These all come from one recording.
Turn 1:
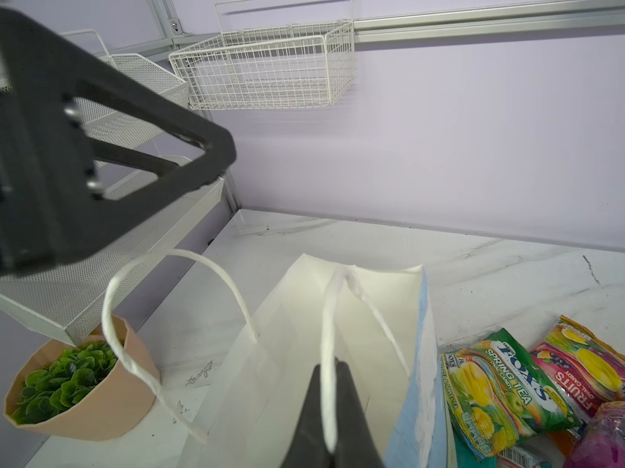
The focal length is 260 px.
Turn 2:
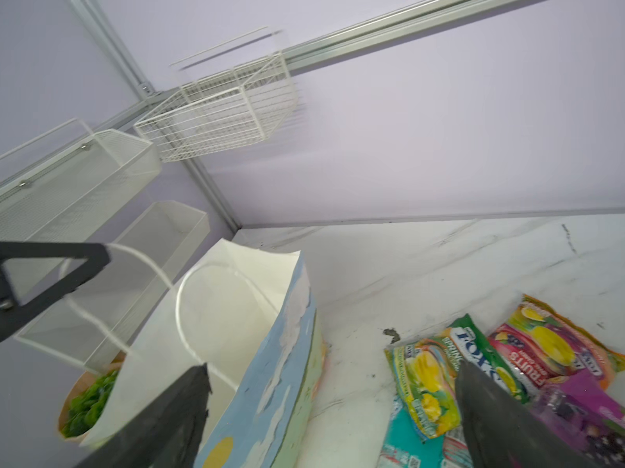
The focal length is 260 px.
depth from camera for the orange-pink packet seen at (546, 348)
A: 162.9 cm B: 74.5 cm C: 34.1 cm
C
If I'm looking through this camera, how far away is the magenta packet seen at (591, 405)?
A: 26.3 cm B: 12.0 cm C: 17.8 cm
A
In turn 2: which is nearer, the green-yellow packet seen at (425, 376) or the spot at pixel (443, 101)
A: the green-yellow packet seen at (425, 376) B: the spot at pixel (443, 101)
A
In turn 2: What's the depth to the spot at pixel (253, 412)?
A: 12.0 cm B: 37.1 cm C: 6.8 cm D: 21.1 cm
D
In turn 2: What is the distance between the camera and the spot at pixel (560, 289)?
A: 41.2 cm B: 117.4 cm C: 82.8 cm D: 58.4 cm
A
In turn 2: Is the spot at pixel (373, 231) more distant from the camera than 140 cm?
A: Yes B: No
B
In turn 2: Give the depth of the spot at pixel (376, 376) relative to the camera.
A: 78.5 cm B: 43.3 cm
B
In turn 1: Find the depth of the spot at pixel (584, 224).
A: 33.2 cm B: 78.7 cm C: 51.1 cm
C
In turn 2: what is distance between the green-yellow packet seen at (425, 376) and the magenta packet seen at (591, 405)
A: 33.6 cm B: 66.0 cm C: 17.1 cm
C
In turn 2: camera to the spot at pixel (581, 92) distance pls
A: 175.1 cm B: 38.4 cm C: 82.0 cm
B
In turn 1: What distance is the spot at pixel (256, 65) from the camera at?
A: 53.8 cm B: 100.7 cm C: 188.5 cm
A
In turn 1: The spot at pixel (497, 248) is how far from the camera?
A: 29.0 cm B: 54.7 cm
B
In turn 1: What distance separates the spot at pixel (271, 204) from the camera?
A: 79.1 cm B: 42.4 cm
A
